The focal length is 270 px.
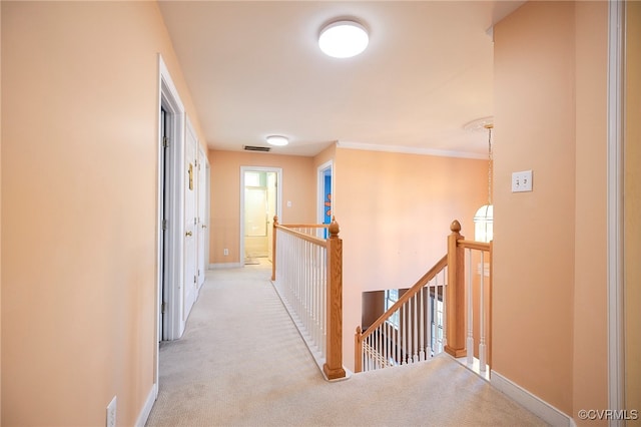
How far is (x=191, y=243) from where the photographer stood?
3004 mm

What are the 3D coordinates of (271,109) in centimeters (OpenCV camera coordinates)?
(-56, -120, 314)

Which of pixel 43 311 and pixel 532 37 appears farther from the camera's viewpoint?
pixel 532 37

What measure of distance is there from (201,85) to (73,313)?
2334 mm

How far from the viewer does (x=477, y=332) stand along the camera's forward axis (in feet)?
14.4

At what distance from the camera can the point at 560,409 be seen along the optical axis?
138 cm

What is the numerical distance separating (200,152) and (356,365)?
3465 millimetres

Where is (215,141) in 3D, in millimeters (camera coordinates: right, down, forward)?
(-1806, -1236, 4695)

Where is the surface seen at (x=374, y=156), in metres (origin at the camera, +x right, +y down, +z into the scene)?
(0.96, -1.02, 4.88)

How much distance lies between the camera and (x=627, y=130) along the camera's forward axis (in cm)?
111

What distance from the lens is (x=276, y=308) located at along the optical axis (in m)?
3.11

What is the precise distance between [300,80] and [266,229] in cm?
554

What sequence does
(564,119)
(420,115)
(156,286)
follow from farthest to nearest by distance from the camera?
1. (420,115)
2. (156,286)
3. (564,119)

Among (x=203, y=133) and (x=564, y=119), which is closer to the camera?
(x=564, y=119)

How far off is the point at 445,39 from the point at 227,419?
2.65m

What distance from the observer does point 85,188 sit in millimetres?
850

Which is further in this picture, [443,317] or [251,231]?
[251,231]

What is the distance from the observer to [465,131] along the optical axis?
13.0ft

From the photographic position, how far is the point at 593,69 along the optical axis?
3.97 feet

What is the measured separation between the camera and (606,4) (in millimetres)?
1147

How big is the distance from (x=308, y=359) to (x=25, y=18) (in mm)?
2169

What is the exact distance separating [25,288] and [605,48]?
2.15 m

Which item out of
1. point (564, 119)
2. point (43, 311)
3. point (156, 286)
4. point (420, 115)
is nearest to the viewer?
point (43, 311)
